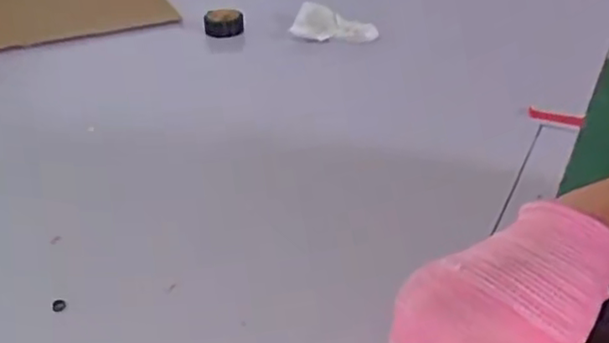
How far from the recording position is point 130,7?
3.580ft

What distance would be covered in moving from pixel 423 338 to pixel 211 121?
0.560 meters

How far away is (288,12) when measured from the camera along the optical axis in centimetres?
122.8

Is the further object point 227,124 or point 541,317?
point 227,124

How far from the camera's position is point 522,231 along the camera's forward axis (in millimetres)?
295

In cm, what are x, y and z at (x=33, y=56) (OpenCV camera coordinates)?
(-30.6, -12.9, 72.8)

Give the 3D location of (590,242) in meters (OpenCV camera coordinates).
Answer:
(0.120, 0.030, 0.279)

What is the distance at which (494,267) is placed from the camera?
0.920 ft

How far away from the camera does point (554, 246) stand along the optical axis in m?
0.279

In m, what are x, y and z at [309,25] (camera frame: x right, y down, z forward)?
(0.005, -0.165, 0.755)

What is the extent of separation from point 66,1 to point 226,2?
10.45 inches

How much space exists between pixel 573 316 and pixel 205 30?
1.838 ft

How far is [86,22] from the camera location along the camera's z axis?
111.1 centimetres

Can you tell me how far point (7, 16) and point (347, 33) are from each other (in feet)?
2.039

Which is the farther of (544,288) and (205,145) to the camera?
(205,145)

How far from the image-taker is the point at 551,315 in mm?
270

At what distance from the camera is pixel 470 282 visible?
0.915 ft

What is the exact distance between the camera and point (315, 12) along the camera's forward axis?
78.4 cm

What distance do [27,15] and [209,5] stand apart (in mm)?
301

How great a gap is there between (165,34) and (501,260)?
1.836 feet

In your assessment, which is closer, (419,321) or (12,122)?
(419,321)
